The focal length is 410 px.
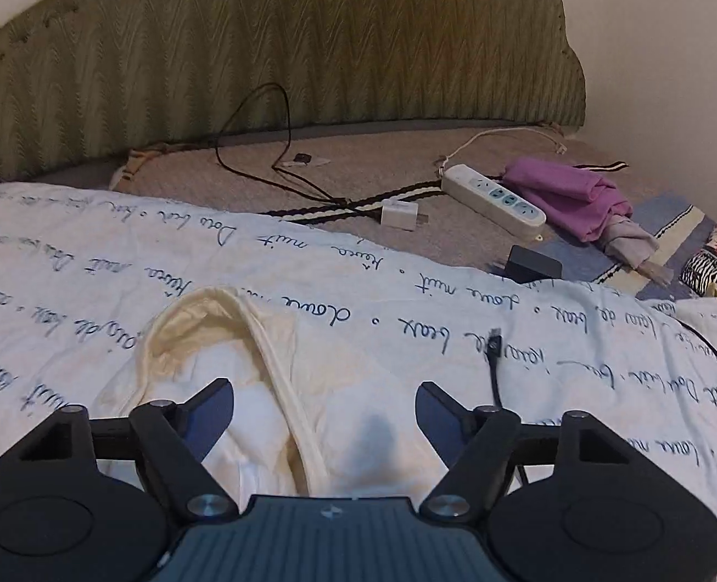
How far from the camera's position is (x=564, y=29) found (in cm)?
110.2

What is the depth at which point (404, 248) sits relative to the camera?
0.46m

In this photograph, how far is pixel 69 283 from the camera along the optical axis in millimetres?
259

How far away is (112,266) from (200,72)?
46.3 cm

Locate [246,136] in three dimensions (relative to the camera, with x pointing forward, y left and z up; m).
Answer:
(0.698, 0.201, 0.285)

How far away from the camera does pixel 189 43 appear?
1.769 feet

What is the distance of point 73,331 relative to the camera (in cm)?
22.4

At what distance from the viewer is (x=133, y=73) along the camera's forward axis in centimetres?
51.1

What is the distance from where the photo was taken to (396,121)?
0.91m

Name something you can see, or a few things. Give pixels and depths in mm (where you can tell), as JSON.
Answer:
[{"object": "purple cloth", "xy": [571, 198], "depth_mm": 582}, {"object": "headboard", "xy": [280, 33], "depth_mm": 624}, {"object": "black cable", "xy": [493, 358]}, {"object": "power strip", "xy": [494, 195], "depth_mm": 562}]

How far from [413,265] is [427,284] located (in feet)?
0.08

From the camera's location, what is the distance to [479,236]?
50.6cm

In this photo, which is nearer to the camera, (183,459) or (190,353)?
(183,459)

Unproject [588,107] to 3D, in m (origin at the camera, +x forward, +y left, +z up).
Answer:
(1.484, -1.030, 0.804)

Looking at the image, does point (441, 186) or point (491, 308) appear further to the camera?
point (441, 186)

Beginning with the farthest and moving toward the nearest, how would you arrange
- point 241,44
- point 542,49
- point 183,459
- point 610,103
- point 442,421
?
1. point 610,103
2. point 542,49
3. point 241,44
4. point 442,421
5. point 183,459

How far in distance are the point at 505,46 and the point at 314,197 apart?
0.88m

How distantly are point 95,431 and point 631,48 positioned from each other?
191.9 cm
